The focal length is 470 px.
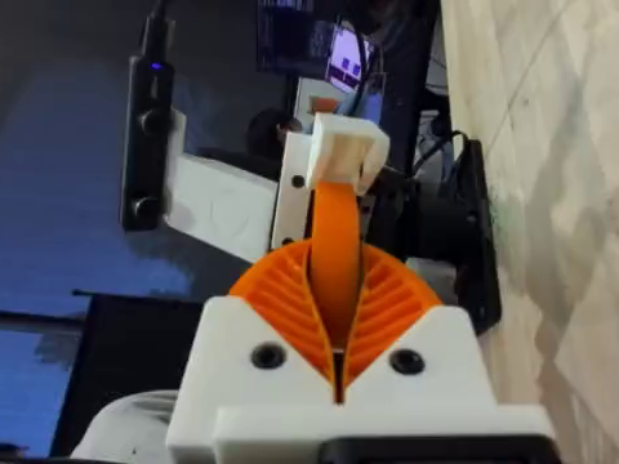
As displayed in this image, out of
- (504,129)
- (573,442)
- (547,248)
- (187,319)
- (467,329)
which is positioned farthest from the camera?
(187,319)

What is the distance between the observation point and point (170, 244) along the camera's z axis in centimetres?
205.9

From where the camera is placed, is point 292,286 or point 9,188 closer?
point 292,286

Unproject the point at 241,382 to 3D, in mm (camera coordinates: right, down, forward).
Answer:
(-18, 41, 130)

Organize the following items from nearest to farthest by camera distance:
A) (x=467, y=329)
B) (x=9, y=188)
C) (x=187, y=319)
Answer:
(x=467, y=329) < (x=187, y=319) < (x=9, y=188)

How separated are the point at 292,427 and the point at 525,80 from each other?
385 millimetres

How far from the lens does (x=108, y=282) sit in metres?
2.017

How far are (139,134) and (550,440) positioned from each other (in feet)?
0.928

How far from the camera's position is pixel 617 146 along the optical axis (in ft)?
0.894

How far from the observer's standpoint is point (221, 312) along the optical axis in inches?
6.07

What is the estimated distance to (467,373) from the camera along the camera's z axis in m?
0.130

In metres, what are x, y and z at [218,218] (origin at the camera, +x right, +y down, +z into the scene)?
(-0.061, -0.009, 0.318)

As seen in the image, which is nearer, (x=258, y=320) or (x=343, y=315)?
(x=258, y=320)

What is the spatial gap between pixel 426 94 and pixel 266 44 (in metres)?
1.166

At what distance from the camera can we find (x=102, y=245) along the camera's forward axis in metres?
2.036

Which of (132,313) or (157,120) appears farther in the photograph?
(132,313)

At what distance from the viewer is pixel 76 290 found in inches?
78.30

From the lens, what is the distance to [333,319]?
174 millimetres

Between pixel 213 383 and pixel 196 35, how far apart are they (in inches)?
91.51

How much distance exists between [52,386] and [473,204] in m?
2.027

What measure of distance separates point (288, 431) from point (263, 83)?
7.317 feet

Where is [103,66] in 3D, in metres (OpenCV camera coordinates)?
(-0.918, -0.742, 2.132)

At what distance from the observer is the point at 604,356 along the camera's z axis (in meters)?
0.261
